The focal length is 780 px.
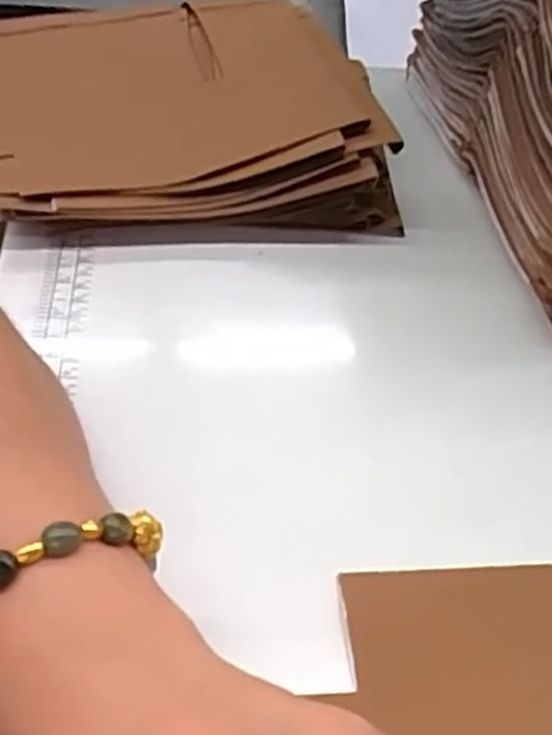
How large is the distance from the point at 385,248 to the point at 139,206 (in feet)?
0.439

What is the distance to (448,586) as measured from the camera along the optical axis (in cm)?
29.1

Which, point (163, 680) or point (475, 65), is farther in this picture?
point (475, 65)

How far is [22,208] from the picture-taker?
397 millimetres

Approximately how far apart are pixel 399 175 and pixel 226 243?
146 millimetres

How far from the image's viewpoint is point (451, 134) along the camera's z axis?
0.485 metres

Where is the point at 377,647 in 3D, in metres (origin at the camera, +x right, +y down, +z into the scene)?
(0.037, 0.103, 0.282)

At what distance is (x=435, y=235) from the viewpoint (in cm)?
44.2

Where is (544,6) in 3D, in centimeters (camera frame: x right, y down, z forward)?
(13.0, -17.5, 38.6)

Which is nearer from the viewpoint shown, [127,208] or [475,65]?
[127,208]

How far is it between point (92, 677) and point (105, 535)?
45 millimetres

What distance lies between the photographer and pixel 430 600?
0.288 metres

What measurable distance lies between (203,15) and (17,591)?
1.430 feet

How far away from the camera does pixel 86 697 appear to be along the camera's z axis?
0.619 feet

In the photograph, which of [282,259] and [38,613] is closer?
[38,613]

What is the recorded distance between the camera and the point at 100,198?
1.317 feet

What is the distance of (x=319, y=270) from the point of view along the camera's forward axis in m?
0.419

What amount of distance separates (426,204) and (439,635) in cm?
28.2

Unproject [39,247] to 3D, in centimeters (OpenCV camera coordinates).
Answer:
(-12.0, -6.1, 40.2)

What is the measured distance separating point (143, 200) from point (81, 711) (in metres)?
0.278

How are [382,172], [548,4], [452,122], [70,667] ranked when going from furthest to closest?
[452,122]
[382,172]
[548,4]
[70,667]

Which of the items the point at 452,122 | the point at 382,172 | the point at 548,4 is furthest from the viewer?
the point at 452,122

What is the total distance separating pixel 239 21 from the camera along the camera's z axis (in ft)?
1.721
